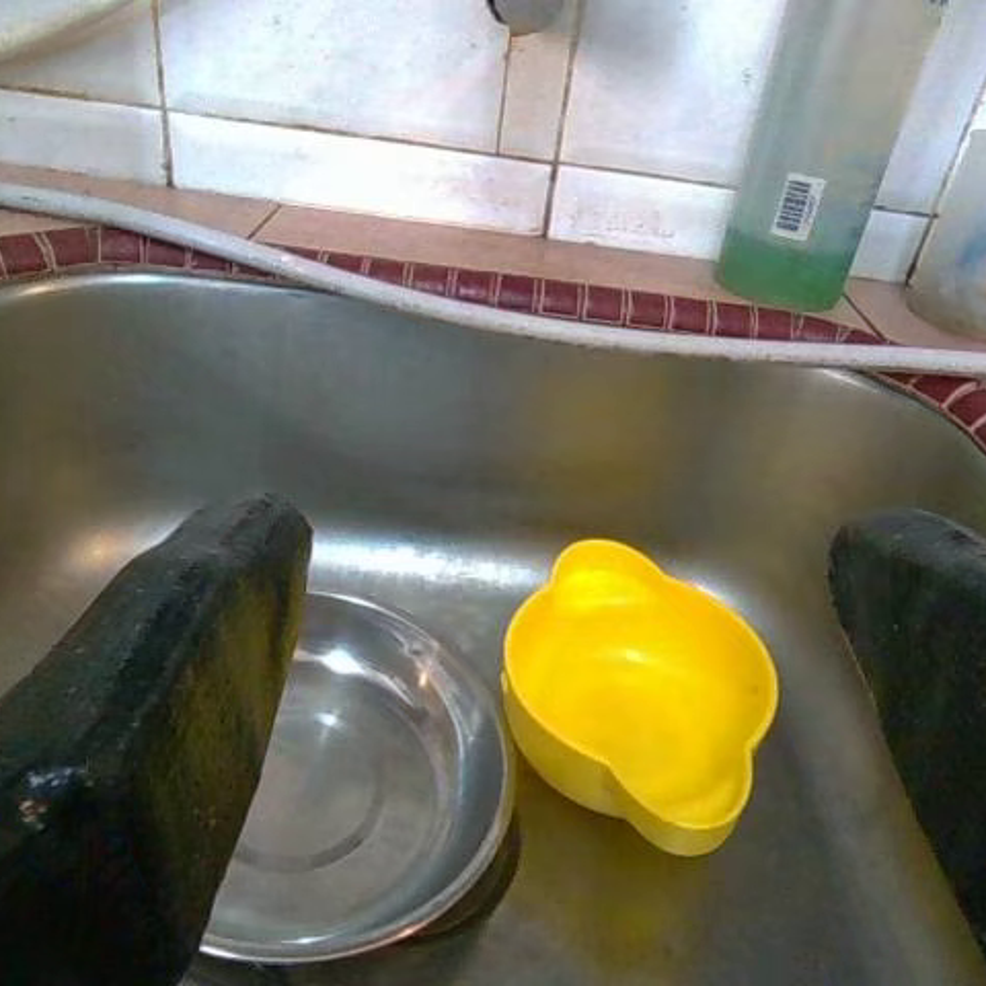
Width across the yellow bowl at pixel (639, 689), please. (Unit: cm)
roughly 10.3 centimetres
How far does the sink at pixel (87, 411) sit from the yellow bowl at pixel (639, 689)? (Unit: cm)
roughly 26.1 centimetres
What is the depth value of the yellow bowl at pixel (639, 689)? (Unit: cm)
roughly 34.4 centimetres
